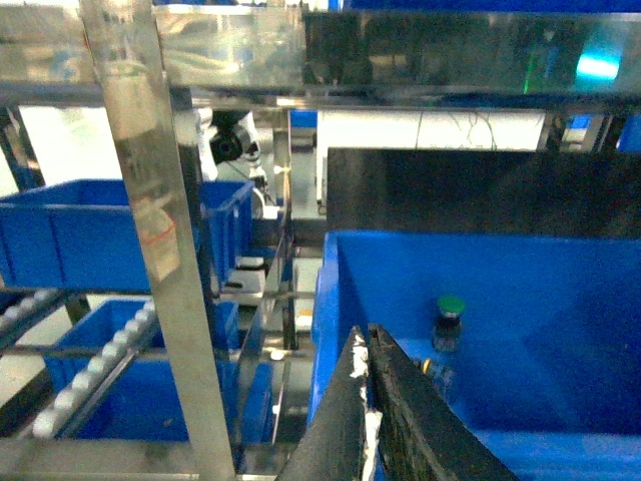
Operator: So how far away from us is the point at (362, 260) in this picture? Tell me briefly.
Robot: The camera depth at the point at (362, 260) is 54.6 centimeters.
Operator: So how far away from us is the point at (295, 293) in this picture? Tell me briefly.
Robot: The camera depth at the point at (295, 293) is 85.8 centimeters.
Operator: So how far away from us is the point at (193, 136) in this picture? Tell me briefly.
Robot: The camera depth at the point at (193, 136) is 25.0 centimeters.
Operator: So how far away from us is the point at (403, 176) in this picture? Tell me briefly.
Robot: The camera depth at the point at (403, 176) is 52.5 centimeters.
Operator: So how far away from us is the point at (412, 185) in this picture? Tell me briefly.
Robot: The camera depth at the point at (412, 185) is 52.9 centimeters.
Operator: So how far away from us is the point at (615, 218) in this picture? Tell me briefly.
Robot: The camera depth at the point at (615, 218) is 54.2 centimeters.
